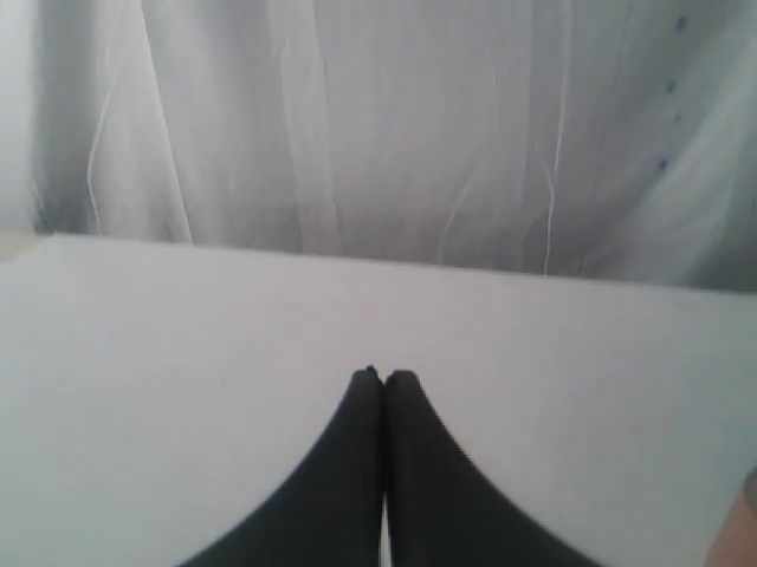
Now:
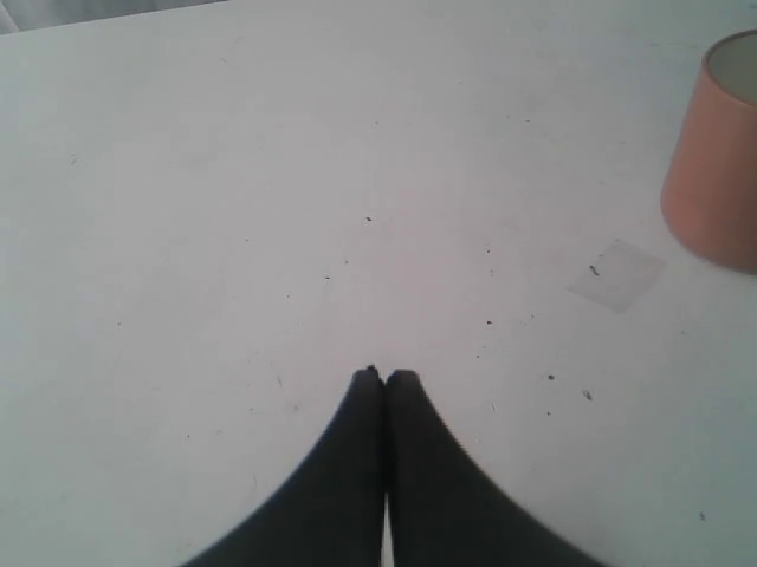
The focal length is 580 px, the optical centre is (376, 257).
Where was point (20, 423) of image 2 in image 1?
out of view
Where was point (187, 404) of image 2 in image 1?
out of view
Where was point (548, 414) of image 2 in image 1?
out of view
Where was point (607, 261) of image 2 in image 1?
out of view
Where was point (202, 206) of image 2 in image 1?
hidden
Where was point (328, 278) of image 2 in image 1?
out of view
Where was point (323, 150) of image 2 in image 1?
hidden
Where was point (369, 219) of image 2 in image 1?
hidden
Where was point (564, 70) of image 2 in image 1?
[639, 421]
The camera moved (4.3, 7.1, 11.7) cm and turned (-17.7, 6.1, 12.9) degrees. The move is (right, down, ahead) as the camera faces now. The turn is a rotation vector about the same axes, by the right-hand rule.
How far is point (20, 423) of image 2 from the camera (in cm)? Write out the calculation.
Match in image 1: out of view, so can't triangulate
Estimated depth ≈ 27.5 cm
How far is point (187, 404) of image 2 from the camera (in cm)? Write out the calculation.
Match in image 1: out of view, so can't triangulate
Estimated depth ≈ 26.8 cm
